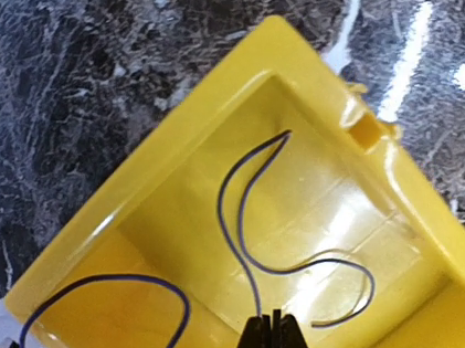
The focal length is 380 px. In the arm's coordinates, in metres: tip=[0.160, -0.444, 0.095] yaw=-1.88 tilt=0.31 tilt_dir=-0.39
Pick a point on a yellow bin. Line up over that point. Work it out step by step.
Yellow bin: at (345, 191)
Where the gripper would land: (266, 231)
Gap right in the picture ≈ 0.035 m
Gap up in the picture ≈ 0.018 m
Picture right, in the arm's axes = (cos(yaw), sin(yaw)) = (cos(-1.88), sin(-1.88)) = (-0.304, -0.953)
Picture up, in the arm's axes = (-sin(yaw), cos(yaw)) = (0.953, -0.304)
Move = gap right · picture right + gap up · picture up = 0.035 · (-0.304, -0.953) + 0.018 · (0.953, -0.304) = (0.007, -0.039) m
Goal = tip + move = (0.160, -0.444) + (0.007, -0.039) = (0.167, -0.483) m
Distance to move = √(0.007² + (-0.039)²) = 0.040 m
Lined up already (within 0.02 m)? 0.040 ≥ 0.02, so no
